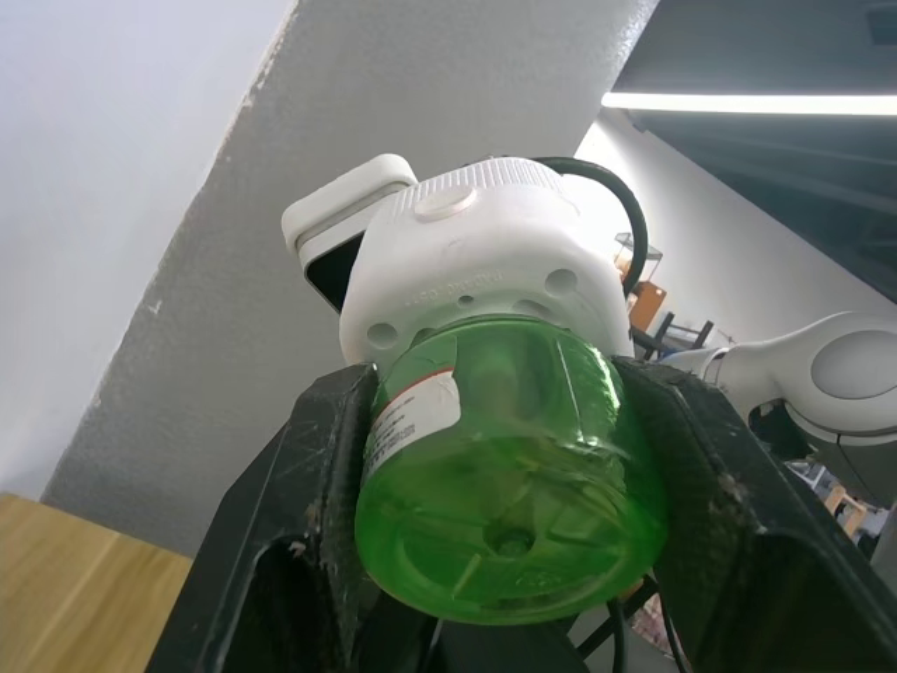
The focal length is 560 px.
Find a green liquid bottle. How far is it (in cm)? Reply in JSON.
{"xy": [512, 498], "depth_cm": 7.2}
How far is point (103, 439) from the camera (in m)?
0.628
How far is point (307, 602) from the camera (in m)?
0.062
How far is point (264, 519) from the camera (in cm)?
6.1
